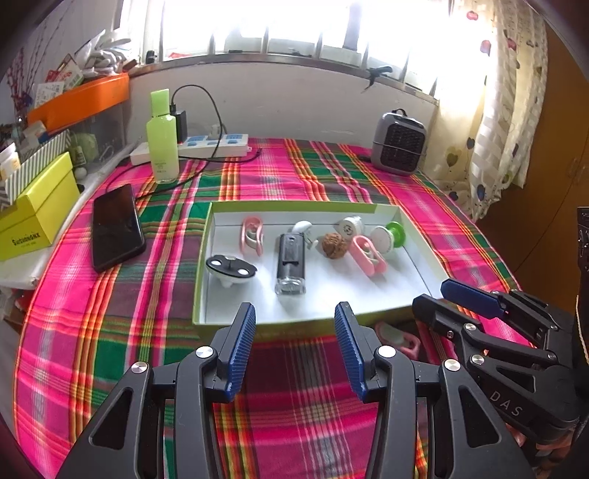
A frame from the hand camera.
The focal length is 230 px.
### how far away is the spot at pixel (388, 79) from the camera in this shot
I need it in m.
0.489 m

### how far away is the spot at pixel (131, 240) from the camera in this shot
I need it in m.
0.215 m

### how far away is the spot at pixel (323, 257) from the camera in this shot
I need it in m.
0.246 m

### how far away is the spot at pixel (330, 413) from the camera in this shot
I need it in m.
0.136 m

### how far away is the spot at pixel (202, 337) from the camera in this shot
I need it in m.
0.151 m

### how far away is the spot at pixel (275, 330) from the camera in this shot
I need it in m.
0.155 m

